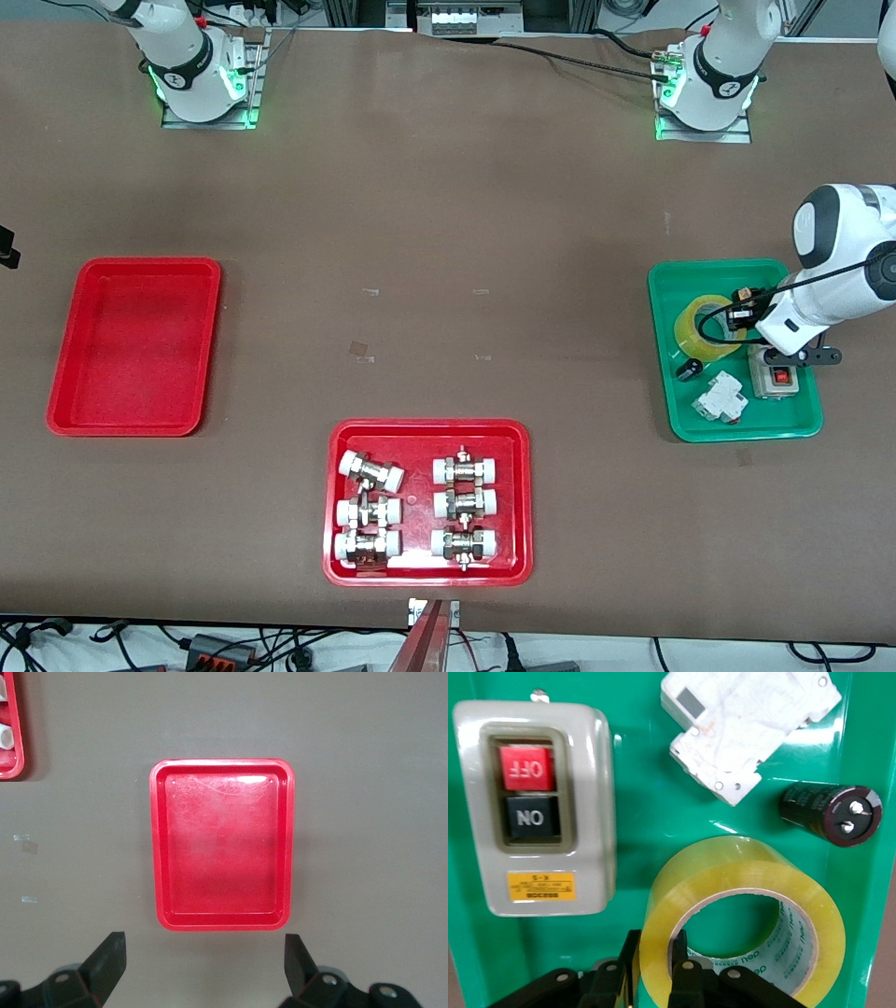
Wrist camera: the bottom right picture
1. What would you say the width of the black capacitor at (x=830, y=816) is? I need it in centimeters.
2.8
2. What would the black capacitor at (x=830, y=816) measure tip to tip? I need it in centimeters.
5.4
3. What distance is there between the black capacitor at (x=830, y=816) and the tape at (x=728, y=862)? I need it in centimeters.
5.3
